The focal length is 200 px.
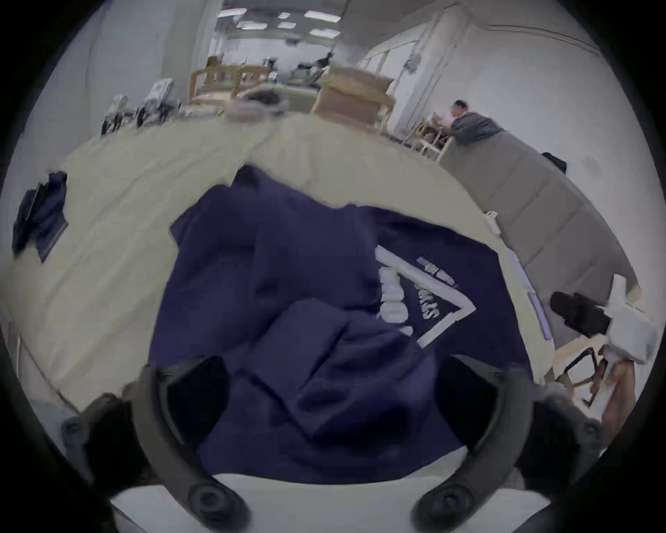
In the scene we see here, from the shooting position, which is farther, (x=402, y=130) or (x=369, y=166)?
(x=402, y=130)

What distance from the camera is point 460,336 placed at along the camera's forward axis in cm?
22.2

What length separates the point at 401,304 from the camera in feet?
0.742

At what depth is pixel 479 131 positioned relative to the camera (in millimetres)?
603

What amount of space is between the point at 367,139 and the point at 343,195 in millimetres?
491

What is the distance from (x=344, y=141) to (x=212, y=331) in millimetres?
613

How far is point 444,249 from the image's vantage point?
31.9cm

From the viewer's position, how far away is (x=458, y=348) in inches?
8.25

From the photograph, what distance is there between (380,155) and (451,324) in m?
0.539

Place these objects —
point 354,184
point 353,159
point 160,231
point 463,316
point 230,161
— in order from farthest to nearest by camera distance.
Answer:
1. point 353,159
2. point 354,184
3. point 230,161
4. point 463,316
5. point 160,231

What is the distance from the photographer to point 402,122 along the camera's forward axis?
2.763 m

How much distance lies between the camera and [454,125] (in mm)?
683

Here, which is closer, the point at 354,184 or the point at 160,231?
the point at 160,231

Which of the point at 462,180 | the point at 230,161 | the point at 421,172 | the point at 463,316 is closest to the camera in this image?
the point at 463,316

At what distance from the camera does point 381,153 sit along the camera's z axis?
0.564m

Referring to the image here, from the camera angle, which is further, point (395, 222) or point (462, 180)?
point (462, 180)

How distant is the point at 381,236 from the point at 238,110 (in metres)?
0.632

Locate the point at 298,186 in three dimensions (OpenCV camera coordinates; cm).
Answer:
(-5.8, -13.5, 30.8)

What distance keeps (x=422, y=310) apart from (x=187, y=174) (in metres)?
0.417

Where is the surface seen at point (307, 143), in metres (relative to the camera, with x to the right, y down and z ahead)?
(-0.065, -0.316, 0.436)

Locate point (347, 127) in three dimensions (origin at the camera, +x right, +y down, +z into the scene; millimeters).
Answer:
(58, -581, 688)

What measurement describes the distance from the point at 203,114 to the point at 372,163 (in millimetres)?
625

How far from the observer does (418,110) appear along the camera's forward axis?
2519 mm
